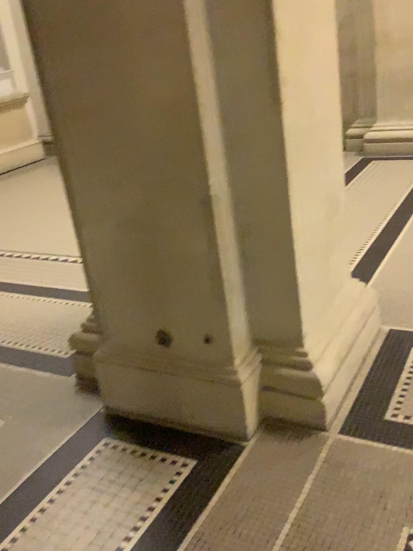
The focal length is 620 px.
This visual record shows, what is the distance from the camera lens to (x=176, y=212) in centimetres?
187

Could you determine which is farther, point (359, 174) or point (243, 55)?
point (359, 174)

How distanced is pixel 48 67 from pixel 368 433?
1542 millimetres

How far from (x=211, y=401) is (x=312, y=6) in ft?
4.43

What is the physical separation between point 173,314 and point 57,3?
1.01m

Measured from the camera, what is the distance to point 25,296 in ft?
11.4

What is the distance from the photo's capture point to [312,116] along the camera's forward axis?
2.08 metres

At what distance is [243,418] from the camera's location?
2.07m

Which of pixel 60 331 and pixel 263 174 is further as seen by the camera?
pixel 60 331

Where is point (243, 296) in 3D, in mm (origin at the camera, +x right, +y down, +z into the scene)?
(123, 71, 2063)

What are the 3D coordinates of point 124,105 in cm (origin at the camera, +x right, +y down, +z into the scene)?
(-24, -50, 180)

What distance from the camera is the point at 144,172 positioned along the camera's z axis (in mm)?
1865

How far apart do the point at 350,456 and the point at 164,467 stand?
59 cm

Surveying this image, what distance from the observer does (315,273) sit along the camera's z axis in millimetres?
2170

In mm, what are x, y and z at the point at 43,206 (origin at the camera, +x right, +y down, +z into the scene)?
(-1326, -558, 5006)

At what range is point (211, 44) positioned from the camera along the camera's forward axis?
1.76 metres

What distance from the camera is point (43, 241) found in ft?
14.4

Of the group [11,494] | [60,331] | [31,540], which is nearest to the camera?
[31,540]

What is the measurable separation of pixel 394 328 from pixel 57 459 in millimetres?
1446

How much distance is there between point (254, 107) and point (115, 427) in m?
1.24

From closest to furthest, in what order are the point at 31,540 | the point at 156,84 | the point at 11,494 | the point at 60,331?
the point at 156,84 < the point at 31,540 < the point at 11,494 < the point at 60,331

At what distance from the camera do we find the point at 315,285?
7.15 feet

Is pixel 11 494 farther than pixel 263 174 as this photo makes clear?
Yes
